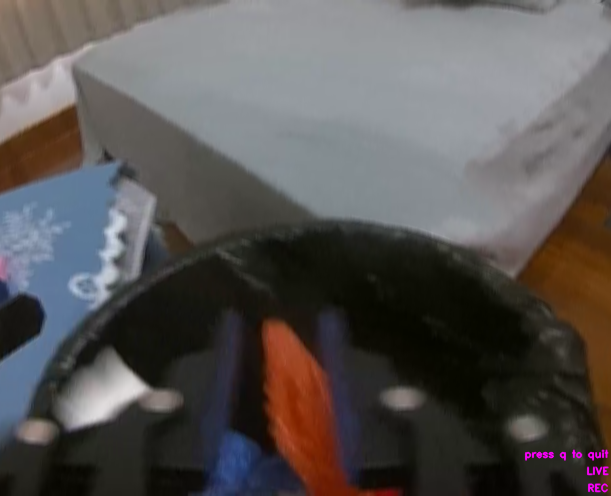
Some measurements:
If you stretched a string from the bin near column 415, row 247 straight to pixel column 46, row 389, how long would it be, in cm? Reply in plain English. In the real scene, the bin near column 415, row 247 and pixel column 46, row 389 are separated by 27.1 cm, point to point.
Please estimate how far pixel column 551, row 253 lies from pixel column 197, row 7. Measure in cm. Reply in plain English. The segment joining pixel column 551, row 253 and pixel column 197, row 7 has a length of 221.4 cm.
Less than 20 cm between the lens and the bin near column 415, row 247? No.
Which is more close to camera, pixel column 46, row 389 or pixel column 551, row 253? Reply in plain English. Between pixel column 46, row 389 and pixel column 551, row 253, the lens is nearest to pixel column 46, row 389.
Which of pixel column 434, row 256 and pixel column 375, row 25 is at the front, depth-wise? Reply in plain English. Pixel column 434, row 256 and pixel column 375, row 25 differ in depth, and the closer of them is pixel column 434, row 256.
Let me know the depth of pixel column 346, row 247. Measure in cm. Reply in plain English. From the viewpoint of this photo, pixel column 346, row 247 is 30.5 cm away.
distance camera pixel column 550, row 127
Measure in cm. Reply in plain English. The distance between the camera and pixel column 550, row 127 comes out to 61.8 cm.
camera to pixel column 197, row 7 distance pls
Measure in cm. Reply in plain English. Pixel column 197, row 7 lies at roughly 207.9 cm from the camera.
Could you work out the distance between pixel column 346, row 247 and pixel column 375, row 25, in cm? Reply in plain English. The vector from pixel column 346, row 247 to pixel column 375, row 25 has a length of 92.5 cm.
